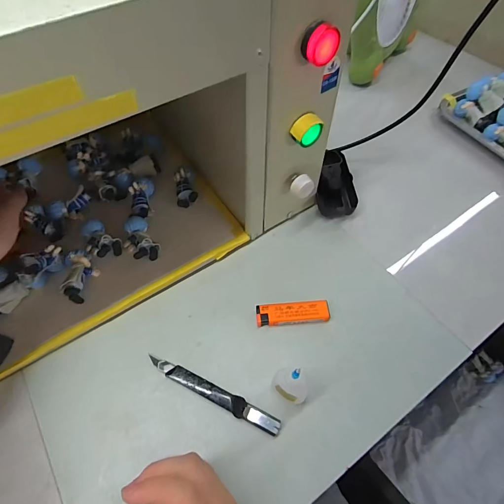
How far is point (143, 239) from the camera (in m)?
0.390
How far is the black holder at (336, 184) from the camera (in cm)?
44.6
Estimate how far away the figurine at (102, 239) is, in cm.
39.9
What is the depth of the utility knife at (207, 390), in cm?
32.1
